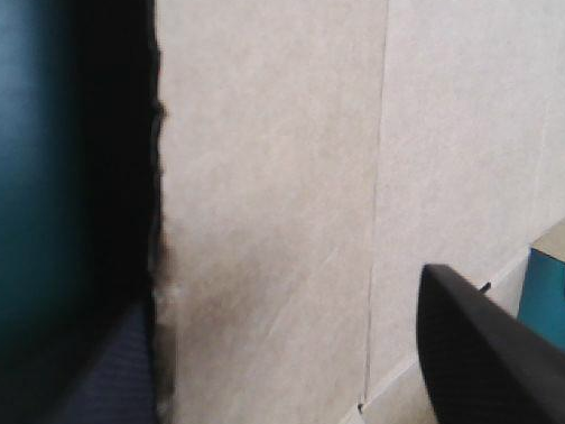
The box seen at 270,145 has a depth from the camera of 124 millimeters.
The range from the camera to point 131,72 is 99 millimeters.
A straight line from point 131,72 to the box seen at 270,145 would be 36 millimeters long.
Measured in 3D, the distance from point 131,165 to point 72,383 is 41 millimeters.
